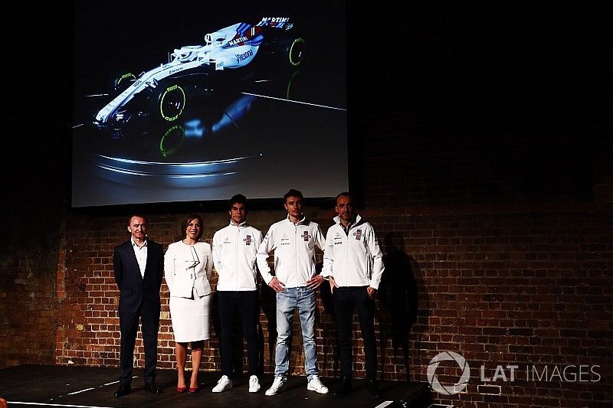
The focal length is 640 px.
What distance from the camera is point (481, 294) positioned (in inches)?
219

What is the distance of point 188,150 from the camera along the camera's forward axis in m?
6.48

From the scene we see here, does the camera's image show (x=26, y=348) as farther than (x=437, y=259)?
Yes

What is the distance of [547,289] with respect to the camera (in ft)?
17.6

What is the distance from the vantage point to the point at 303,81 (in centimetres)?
611

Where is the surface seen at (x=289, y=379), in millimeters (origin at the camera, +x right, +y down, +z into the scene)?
(-156, 1588, 5812)

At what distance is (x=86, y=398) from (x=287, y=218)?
2170 millimetres

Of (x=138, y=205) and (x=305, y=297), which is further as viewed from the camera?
(x=138, y=205)

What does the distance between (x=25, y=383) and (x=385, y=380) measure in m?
3.27

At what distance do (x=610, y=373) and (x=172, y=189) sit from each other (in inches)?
169

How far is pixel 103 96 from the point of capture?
6.90 metres

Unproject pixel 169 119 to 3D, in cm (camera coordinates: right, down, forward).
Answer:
(-140, -86, 659)

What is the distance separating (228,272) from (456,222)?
2.05m

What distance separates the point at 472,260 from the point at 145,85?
3746mm

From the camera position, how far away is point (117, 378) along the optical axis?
19.8ft

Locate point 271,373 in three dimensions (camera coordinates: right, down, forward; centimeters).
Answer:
(-33, 161, 609)

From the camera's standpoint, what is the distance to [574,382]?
17.1ft

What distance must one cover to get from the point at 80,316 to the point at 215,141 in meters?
2.41

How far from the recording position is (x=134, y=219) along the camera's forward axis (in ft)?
17.6

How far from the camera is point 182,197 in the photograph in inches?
254

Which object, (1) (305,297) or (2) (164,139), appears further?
(2) (164,139)
